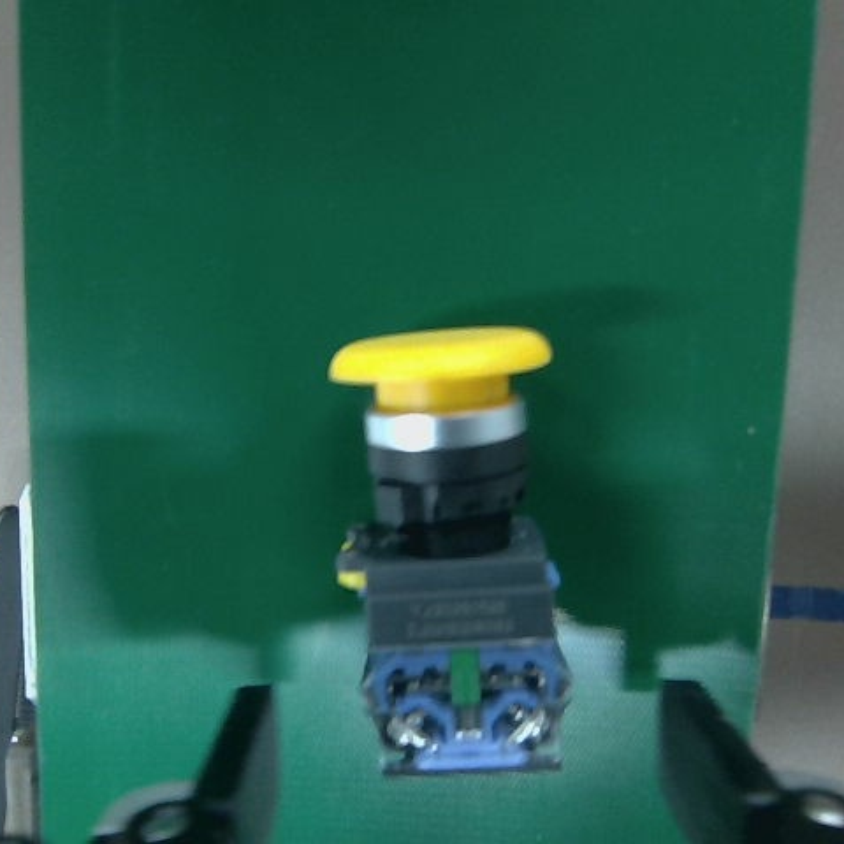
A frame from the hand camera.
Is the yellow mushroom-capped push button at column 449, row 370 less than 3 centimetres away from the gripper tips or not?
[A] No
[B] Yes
[A] No
